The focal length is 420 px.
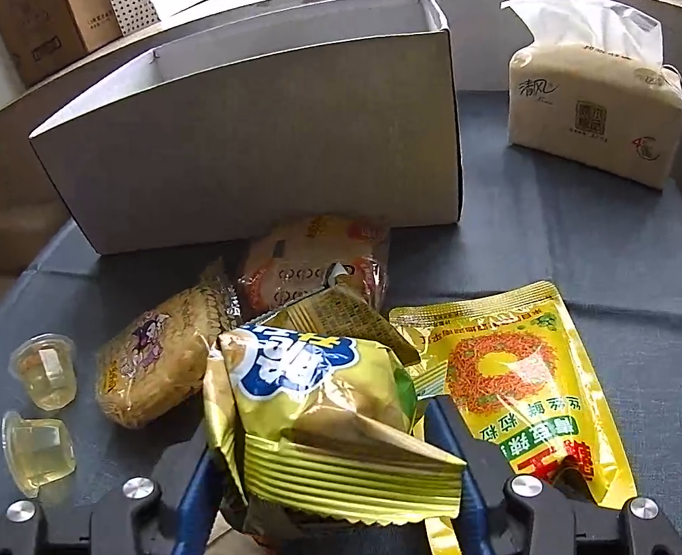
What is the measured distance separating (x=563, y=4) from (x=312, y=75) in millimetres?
204

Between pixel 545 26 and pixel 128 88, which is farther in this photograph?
pixel 128 88

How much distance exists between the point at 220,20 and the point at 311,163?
33.0cm

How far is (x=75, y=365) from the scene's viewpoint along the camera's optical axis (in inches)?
8.96

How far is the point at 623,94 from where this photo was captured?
21.8 centimetres

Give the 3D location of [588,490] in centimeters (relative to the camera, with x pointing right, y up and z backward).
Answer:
(8.3, -6.9, -10.7)

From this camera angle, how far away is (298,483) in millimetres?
82

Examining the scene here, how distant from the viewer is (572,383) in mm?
140

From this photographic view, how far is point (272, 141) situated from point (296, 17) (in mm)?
209

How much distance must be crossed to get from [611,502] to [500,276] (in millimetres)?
136

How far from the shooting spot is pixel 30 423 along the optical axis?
165mm

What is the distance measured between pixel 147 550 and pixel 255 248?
19.3cm

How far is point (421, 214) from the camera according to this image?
0.250 meters

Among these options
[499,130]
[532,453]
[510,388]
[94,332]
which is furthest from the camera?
[499,130]

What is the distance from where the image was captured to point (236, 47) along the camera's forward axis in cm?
36.4

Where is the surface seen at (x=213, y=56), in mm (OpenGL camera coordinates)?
(-128, 227, -373)

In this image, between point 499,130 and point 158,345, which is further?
point 499,130

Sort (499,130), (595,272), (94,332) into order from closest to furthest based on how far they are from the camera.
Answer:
(595,272) < (94,332) < (499,130)

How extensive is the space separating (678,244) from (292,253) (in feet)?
0.808

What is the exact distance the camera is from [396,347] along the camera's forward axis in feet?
0.543

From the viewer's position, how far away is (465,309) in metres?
0.202

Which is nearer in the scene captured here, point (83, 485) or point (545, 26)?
point (83, 485)

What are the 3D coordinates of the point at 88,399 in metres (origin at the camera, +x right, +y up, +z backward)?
(-0.148, -0.070, -0.206)
